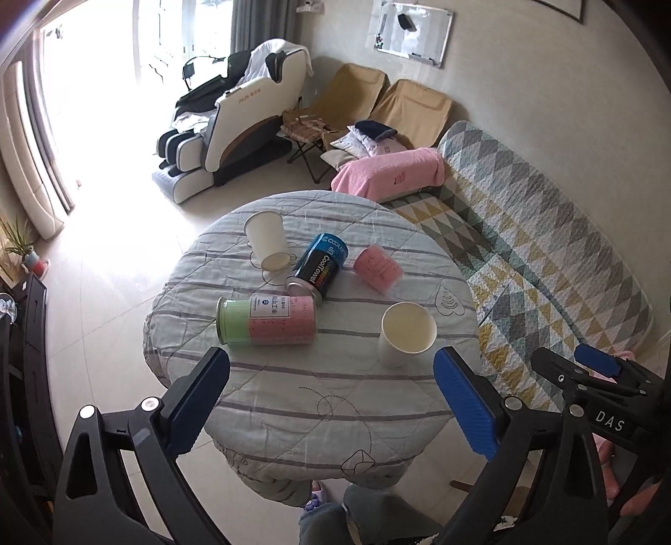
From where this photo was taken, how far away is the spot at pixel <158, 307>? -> 37.4 centimeters
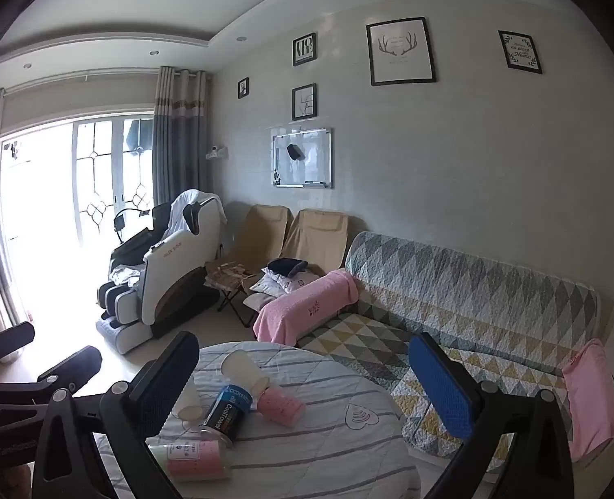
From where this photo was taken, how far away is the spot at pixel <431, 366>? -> 8.9 centimeters
